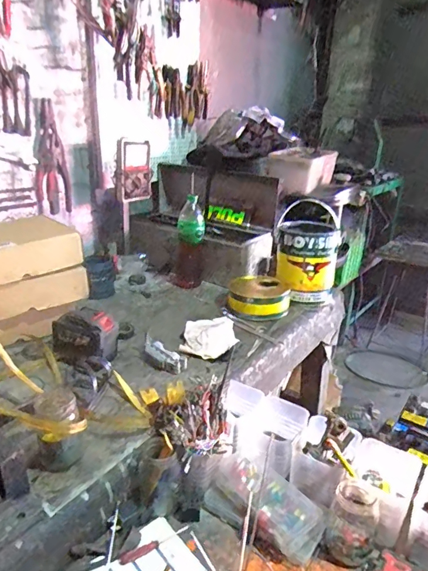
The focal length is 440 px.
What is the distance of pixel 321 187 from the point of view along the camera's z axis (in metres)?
1.408

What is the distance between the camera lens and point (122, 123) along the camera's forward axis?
4.526 feet

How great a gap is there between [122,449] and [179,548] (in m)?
0.162

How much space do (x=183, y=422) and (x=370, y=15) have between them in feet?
7.670

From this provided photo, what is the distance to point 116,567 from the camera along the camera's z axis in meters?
0.580

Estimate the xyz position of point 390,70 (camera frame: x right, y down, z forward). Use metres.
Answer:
(0.912, -1.112, 2.255)

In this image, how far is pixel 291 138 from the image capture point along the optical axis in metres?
1.660

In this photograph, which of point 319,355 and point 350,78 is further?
point 350,78

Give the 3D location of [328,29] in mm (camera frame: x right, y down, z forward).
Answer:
(604, -1349, 2303)

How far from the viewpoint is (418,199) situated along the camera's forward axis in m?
2.304

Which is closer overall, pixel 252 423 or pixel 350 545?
pixel 350 545

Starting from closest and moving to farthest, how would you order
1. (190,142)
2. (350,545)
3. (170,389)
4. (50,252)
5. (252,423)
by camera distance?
(350,545)
(170,389)
(252,423)
(50,252)
(190,142)

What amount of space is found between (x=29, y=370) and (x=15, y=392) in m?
0.063

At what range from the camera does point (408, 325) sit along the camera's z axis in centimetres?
213.9

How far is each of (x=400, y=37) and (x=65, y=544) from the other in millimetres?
2512

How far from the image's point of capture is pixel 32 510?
1.829 ft

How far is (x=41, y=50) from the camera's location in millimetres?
1093

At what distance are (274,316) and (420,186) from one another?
1.615 m

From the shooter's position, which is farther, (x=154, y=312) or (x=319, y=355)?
(x=319, y=355)

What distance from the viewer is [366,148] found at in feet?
7.435

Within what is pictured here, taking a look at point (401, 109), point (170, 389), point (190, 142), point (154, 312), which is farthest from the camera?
point (401, 109)

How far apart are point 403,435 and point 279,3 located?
179.7 cm

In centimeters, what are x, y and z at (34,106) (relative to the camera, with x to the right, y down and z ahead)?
(-45.0, -44.8, 109.7)
